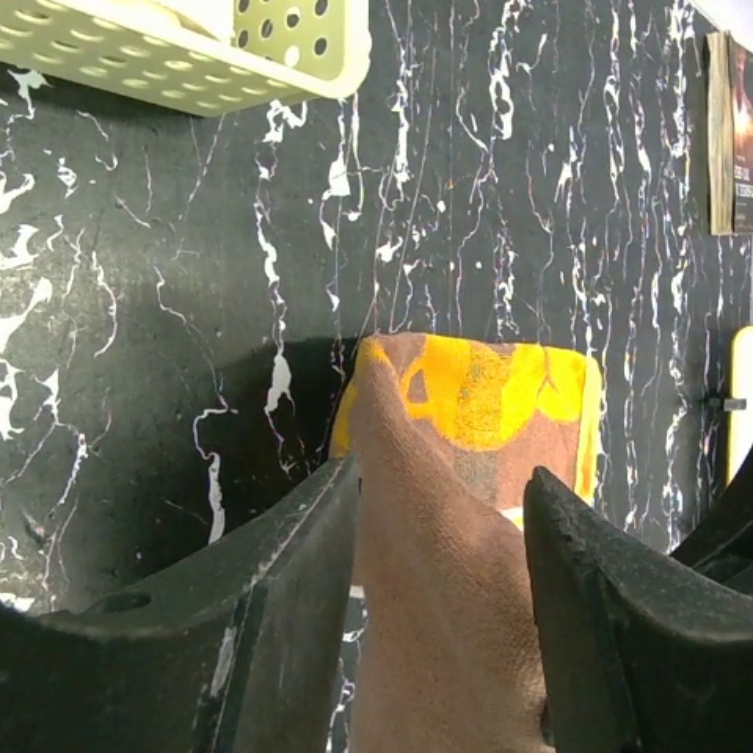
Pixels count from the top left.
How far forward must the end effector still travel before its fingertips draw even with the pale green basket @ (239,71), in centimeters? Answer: 14.3 centimeters
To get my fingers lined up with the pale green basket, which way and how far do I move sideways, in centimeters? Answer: Left 6.8 centimeters
